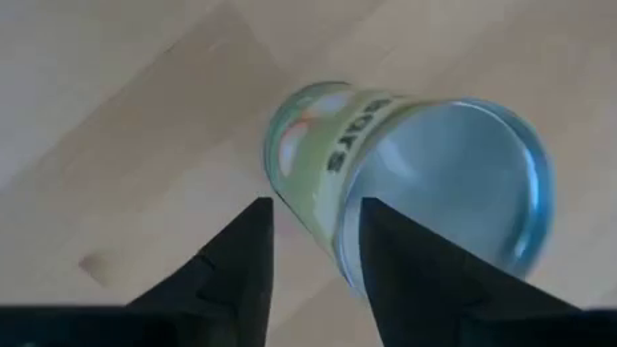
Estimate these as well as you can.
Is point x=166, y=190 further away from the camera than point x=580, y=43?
nope

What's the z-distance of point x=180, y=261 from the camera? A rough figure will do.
206 millimeters

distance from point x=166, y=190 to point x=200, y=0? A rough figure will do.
87 millimeters

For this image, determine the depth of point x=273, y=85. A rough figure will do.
200 millimeters

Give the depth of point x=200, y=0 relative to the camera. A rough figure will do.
181 millimeters

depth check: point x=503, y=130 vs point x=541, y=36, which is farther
point x=541, y=36

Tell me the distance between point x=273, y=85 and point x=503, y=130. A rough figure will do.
105 millimeters

